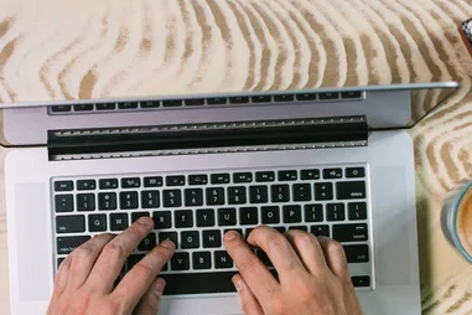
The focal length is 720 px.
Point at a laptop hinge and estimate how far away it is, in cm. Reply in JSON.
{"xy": [208, 138], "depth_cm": 65.0}
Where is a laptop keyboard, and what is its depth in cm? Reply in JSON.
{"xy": [218, 215], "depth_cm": 64.7}
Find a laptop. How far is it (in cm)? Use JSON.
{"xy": [207, 201], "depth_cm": 64.8}
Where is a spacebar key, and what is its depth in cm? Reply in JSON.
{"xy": [198, 283], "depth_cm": 65.0}
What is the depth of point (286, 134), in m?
0.642
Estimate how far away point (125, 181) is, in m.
0.652
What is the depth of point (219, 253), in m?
0.647
